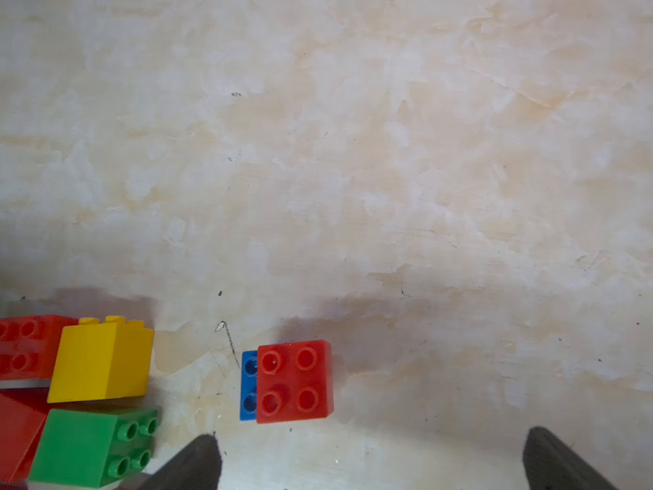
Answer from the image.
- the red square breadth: 34 millimeters
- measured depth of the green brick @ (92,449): 163 millimeters
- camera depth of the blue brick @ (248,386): 162 millimeters
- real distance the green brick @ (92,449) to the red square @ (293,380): 116 millimeters
